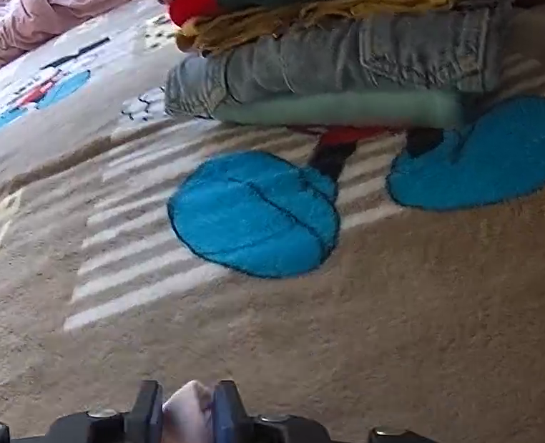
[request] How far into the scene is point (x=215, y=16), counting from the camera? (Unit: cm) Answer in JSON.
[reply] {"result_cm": 30.1}
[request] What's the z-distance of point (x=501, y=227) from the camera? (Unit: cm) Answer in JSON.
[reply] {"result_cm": 18.9}
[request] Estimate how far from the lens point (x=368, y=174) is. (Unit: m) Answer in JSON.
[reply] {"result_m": 0.252}
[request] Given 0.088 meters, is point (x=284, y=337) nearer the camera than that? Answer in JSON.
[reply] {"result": false}
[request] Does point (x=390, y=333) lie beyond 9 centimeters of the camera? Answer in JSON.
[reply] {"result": true}
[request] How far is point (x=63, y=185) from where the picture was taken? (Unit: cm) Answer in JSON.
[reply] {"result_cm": 37.6}
